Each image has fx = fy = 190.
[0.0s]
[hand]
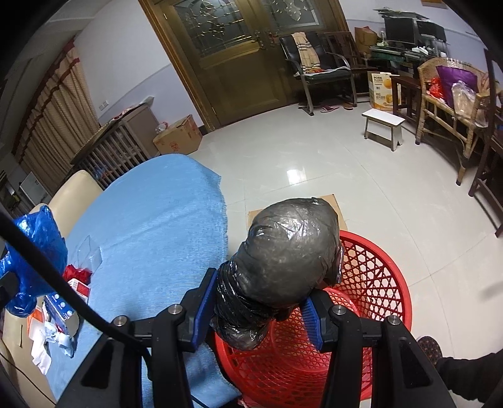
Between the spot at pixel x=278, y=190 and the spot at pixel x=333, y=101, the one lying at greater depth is the spot at pixel x=333, y=101.
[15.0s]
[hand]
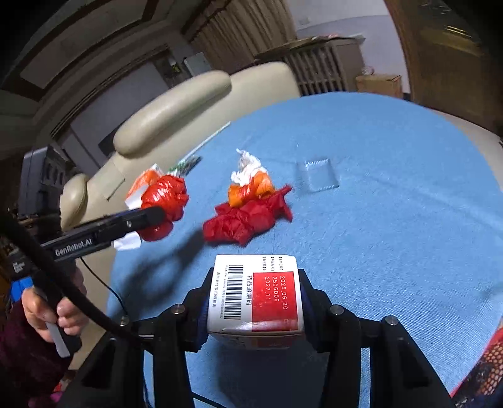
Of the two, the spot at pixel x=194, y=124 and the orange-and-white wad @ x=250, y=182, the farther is the spot at pixel x=194, y=124.
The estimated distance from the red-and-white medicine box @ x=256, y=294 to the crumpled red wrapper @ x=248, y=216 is 0.14 metres.
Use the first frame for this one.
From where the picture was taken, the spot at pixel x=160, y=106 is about 2.00 metres away.
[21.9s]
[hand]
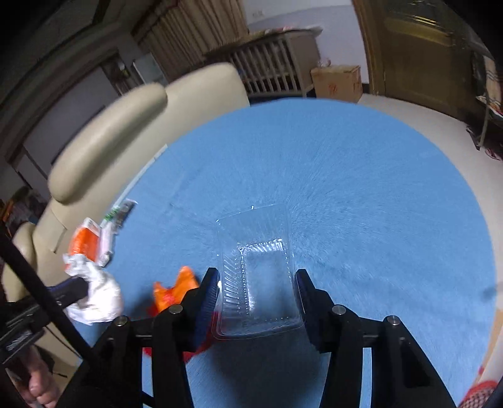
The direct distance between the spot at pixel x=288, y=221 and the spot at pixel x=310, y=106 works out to 0.33 metres.
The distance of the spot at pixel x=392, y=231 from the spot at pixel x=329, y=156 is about 0.15 metres.
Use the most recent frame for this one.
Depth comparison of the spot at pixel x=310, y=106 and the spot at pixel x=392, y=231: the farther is the spot at pixel x=310, y=106.
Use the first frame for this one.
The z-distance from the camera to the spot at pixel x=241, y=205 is 1.22 metres.
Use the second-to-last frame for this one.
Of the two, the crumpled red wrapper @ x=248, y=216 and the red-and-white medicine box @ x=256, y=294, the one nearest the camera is the red-and-white medicine box.
